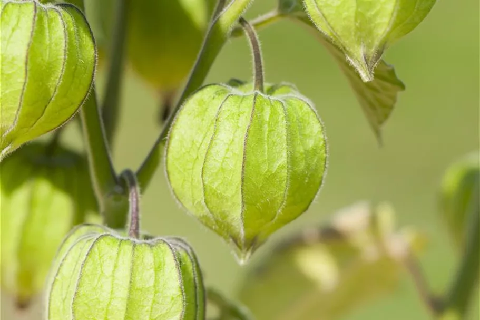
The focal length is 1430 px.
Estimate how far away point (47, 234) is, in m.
0.32
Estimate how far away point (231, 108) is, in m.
0.28
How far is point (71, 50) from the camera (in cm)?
26.5
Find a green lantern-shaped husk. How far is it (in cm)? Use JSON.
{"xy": [245, 157], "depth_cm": 27.5}
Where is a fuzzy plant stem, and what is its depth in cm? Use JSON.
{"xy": [254, 54], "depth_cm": 29.0}
